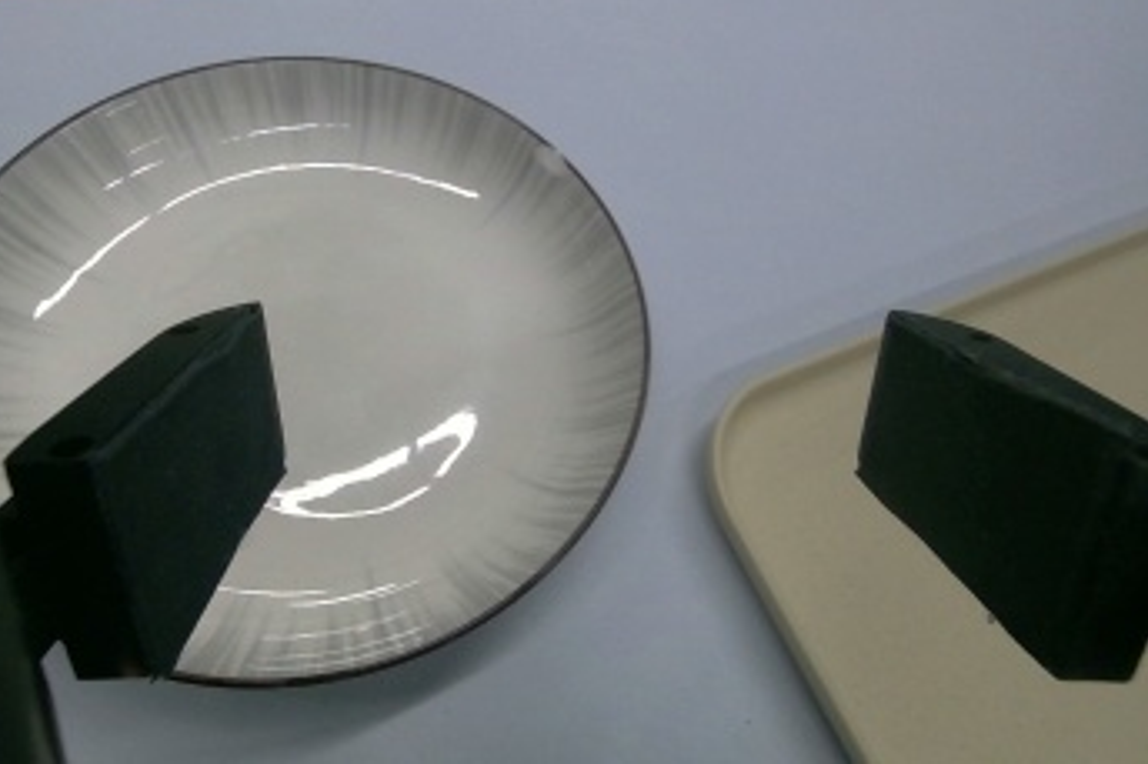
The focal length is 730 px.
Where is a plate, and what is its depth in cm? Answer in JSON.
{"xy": [325, 188], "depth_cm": 23.2}
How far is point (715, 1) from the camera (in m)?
0.321
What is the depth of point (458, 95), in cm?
22.7
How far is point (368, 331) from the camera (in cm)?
21.3
